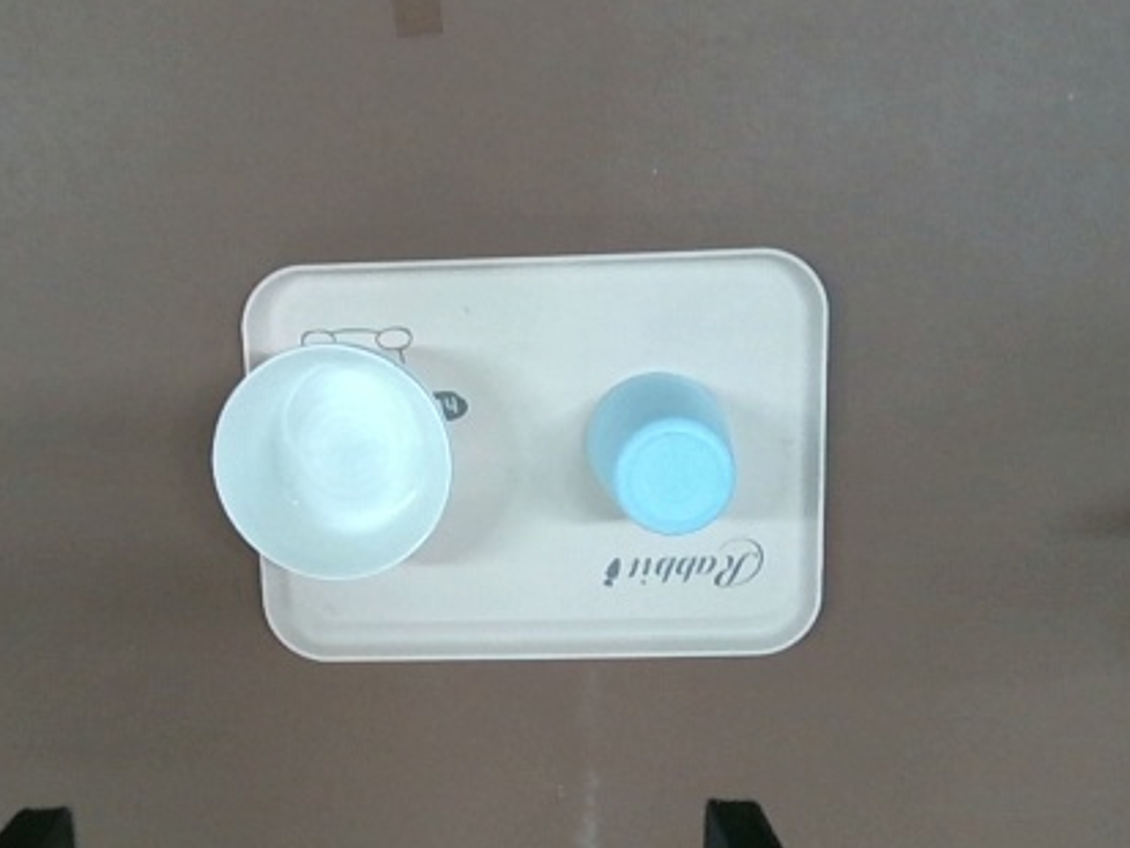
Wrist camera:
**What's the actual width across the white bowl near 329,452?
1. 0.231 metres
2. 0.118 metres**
2. 0.118 metres

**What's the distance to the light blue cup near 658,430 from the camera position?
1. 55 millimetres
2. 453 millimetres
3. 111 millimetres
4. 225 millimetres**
2. 453 millimetres

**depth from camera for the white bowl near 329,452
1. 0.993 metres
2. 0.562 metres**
2. 0.562 metres

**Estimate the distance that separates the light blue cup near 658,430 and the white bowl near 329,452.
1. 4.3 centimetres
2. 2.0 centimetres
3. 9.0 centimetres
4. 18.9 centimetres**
4. 18.9 centimetres

